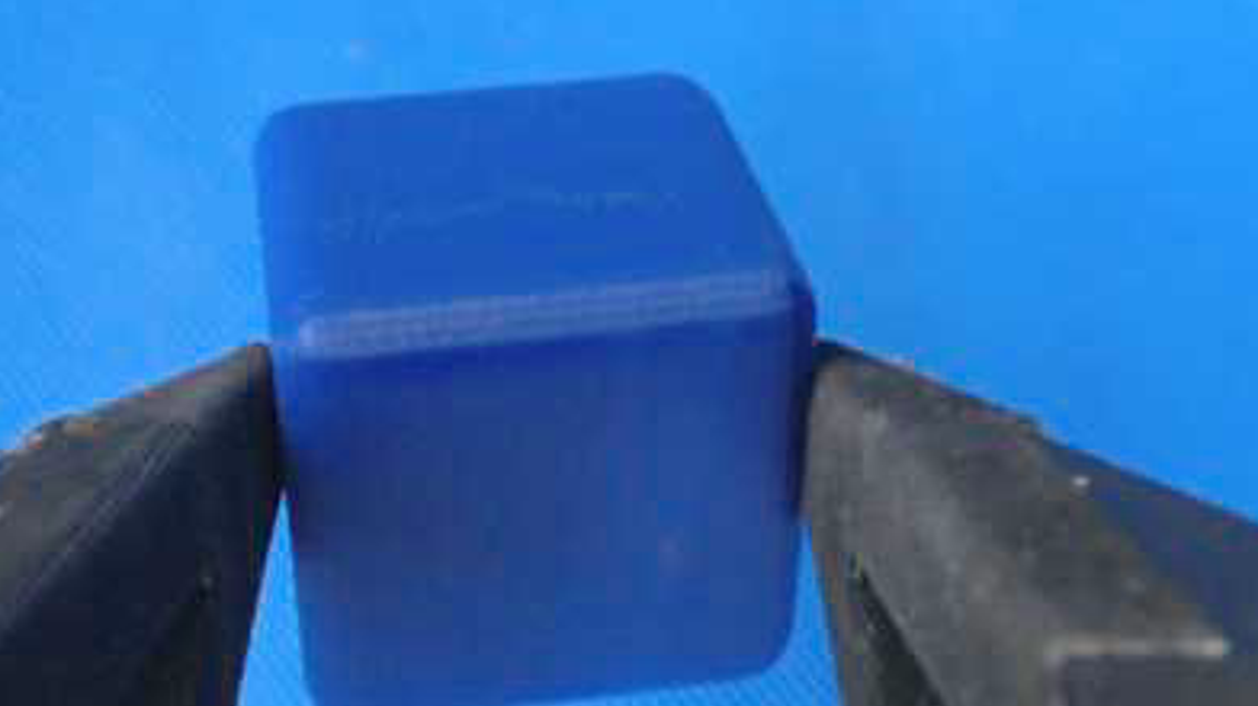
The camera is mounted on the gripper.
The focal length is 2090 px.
[request] is the blue block at column 527, row 396 thinner than 2 inches across
[reply] yes
